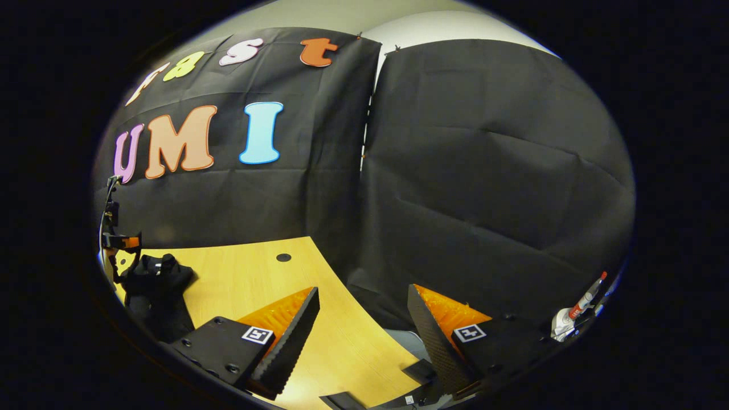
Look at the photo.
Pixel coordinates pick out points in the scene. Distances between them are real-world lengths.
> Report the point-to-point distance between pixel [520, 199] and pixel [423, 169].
Roughly 40.7 cm.
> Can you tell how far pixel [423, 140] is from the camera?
Roughly 67.7 cm.
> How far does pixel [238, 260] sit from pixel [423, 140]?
Roughly 91.1 cm.
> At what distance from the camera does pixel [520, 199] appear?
Roughly 42.5 cm.
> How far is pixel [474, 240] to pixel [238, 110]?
Roughly 108.8 cm.
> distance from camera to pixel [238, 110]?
Roughly 51.5 cm.
